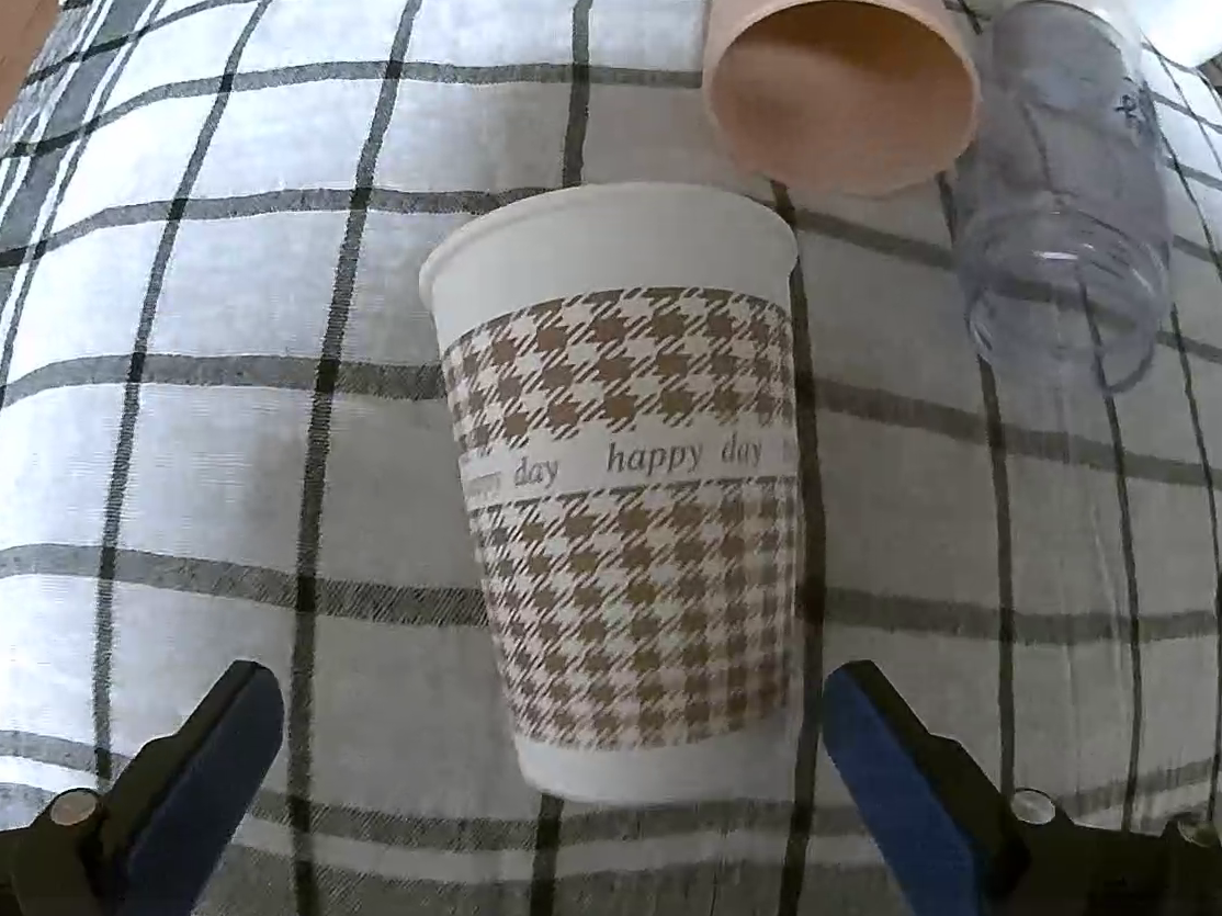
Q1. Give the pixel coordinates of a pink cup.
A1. [835, 52]

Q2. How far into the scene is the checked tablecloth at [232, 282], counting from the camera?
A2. The distance between the camera and the checked tablecloth at [232, 282] comes out to 16.7 cm.

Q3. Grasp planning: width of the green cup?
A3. I'd need a view that shows the green cup, and this one doesn't.

